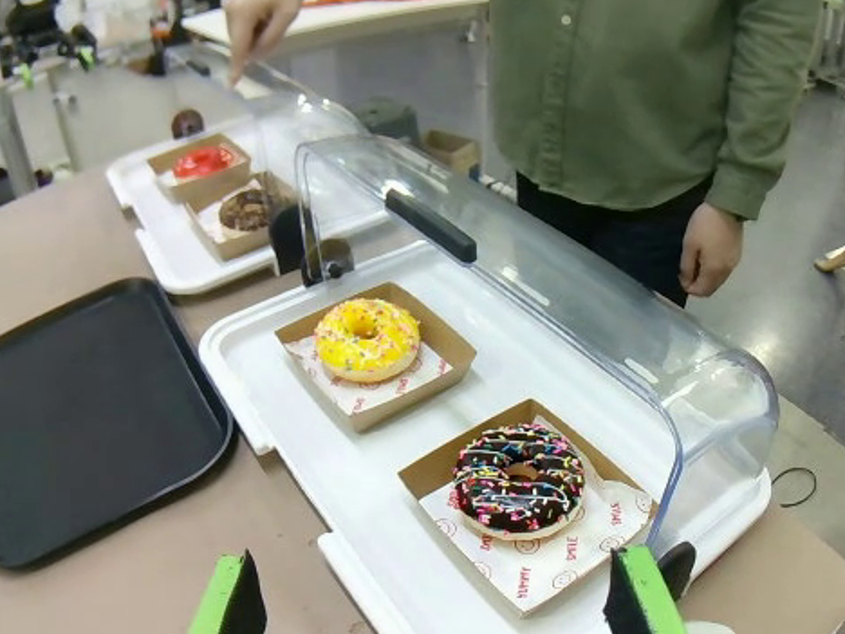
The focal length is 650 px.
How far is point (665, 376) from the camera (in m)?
0.335
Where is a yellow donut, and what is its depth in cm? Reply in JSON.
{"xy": [369, 336], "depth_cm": 58.4}
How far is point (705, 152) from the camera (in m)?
0.659
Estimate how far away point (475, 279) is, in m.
0.686
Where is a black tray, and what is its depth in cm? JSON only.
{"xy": [96, 416], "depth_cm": 54.5}
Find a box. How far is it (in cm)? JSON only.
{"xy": [195, 192], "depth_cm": 84.2}
